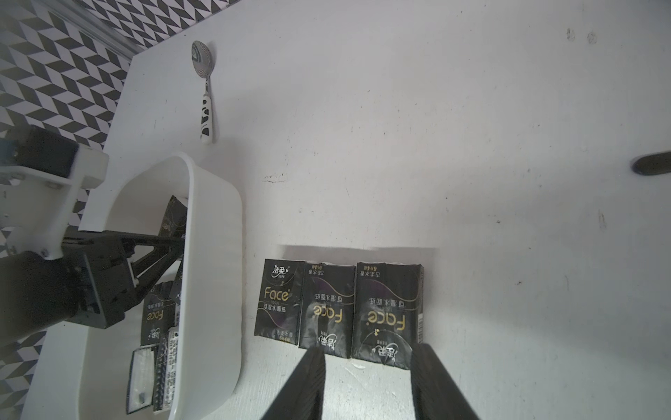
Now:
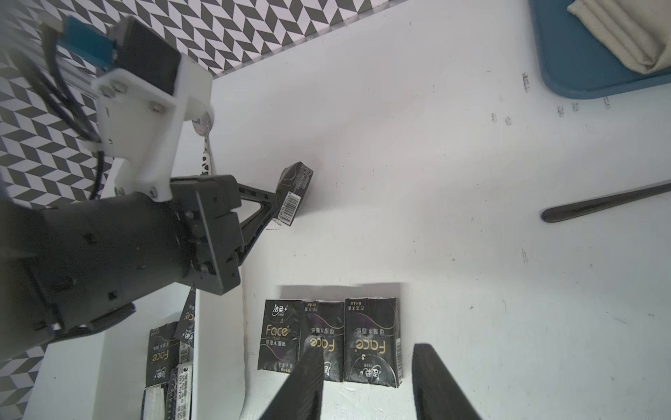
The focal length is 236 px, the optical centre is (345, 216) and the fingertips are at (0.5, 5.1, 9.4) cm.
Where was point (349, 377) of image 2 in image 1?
[358, 354]
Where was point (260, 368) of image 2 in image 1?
[257, 334]
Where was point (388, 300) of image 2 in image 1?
[410, 267]
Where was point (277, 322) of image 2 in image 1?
[277, 284]
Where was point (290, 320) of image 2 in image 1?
[292, 284]
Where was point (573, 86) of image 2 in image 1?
out of view
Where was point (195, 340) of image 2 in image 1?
[182, 307]
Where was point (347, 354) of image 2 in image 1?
[357, 327]
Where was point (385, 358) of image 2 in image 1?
[404, 336]
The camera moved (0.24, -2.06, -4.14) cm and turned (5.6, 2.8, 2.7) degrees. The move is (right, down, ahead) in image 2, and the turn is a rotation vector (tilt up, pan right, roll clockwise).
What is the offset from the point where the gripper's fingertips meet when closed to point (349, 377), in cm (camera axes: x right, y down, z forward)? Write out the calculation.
Match in image 1: (358, 354)
Lens distortion: small
With the camera's turn undone = (358, 354) rotated by (-5.6, -2.8, -2.7) degrees = (354, 386)
Shift in y = 386 - 377 = 9 px, too small to triangulate
Depth by eye: about 19.0 cm
Right of the camera: about 0.3 cm
Down from the camera: about 12.1 cm
From the fingertips = (right, down, depth) - fingertips = (0.3, 12.1, 19.0) - (0.5, 5.1, 9.4) = (-0.2, 7.0, 9.6) cm
Between the fingers? no
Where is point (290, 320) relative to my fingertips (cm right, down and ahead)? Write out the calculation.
Match in image 1: (292, 284)
Lens distortion: small
With the camera's turn undone = (292, 284) rotated by (-5.6, -2.8, -2.7) degrees = (282, 314)
Shift in x = 282 - 290 = -8 px, too small to triangulate
Depth by eye: about 22.3 cm
Right of the camera: about -5.2 cm
Down from the camera: about 9.2 cm
From the fingertips = (right, down, depth) - fingertips = (-5.2, 9.2, 22.3) - (0.5, 5.1, 9.4) = (-5.7, 4.1, 12.9) cm
Between the fingers? no
